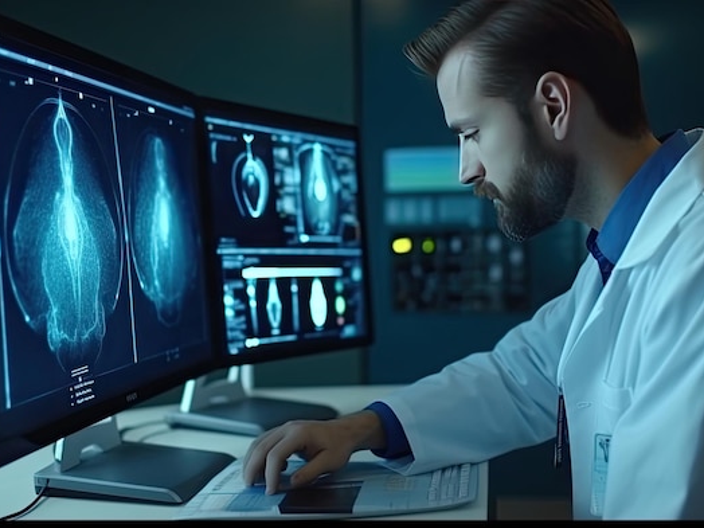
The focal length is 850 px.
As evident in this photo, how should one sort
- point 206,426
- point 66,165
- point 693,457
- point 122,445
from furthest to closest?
point 206,426, point 122,445, point 66,165, point 693,457

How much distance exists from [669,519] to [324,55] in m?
1.73

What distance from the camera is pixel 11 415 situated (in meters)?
0.86

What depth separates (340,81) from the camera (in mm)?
2314

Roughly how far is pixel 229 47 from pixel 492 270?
0.94 metres

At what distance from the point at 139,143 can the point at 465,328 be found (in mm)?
1331

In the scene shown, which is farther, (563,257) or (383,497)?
(563,257)

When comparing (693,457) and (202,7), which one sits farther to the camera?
(202,7)

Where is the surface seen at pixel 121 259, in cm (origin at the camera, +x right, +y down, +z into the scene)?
(-30, -1, 111)

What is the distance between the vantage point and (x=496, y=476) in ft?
7.50

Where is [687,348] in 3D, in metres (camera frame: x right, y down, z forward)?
(0.34, 0.09, 0.86)

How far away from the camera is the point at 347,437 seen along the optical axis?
113cm

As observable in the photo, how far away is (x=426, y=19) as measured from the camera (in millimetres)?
2284

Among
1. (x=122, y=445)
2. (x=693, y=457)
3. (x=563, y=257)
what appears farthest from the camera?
(x=563, y=257)

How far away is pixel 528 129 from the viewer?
43.9 inches

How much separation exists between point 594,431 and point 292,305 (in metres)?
0.63

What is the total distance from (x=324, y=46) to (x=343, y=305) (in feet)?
3.13

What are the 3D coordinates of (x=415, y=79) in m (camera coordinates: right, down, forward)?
(0.17, -0.50, 2.30)

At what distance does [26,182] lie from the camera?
914 mm

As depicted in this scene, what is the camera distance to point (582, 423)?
1.10m

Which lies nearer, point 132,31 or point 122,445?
point 122,445

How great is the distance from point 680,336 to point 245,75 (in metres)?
1.68

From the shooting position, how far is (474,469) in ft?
3.81
